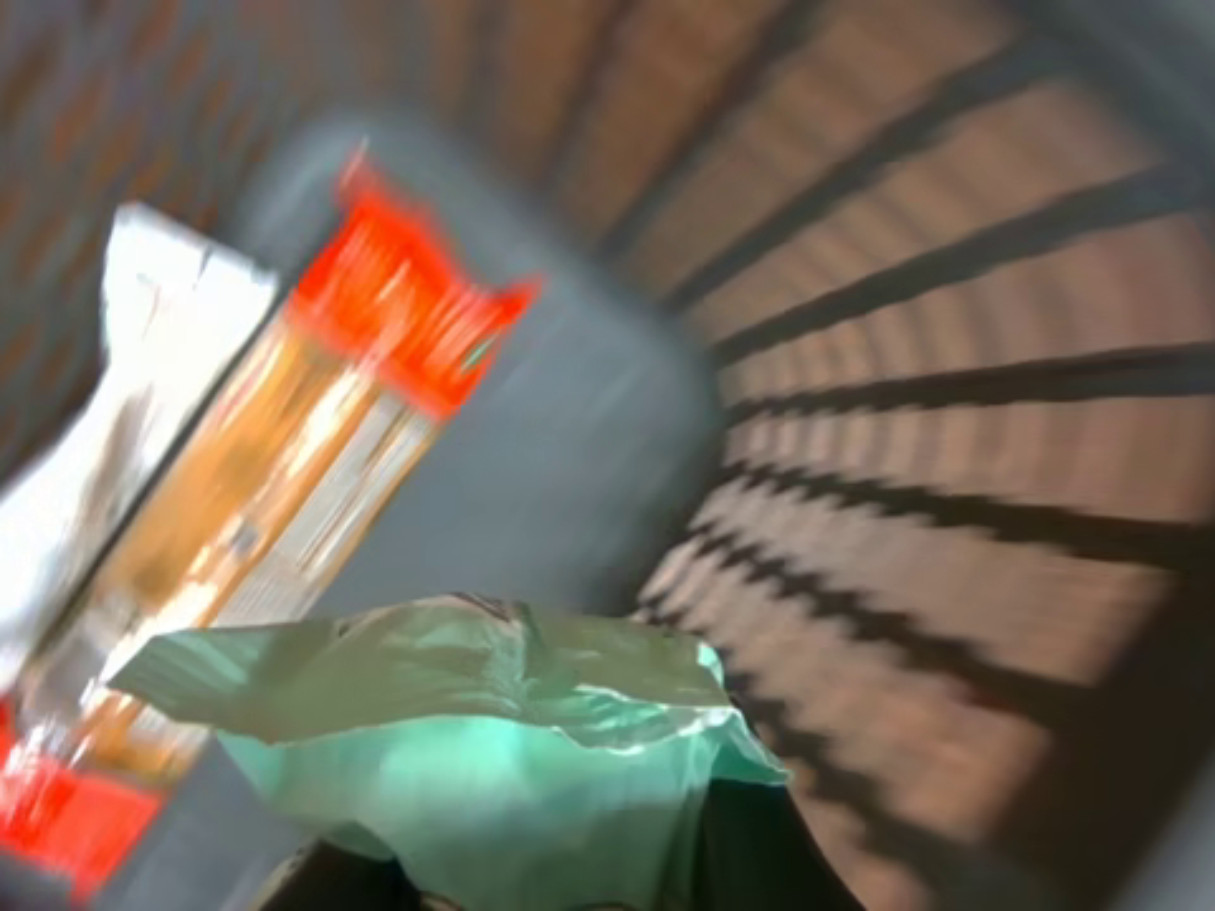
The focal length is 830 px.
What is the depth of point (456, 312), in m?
0.329
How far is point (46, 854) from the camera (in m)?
0.310
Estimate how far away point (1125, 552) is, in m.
0.148
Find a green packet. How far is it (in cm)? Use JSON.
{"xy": [494, 742], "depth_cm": 6.6}
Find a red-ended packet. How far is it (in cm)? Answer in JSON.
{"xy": [386, 307], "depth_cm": 32.0}
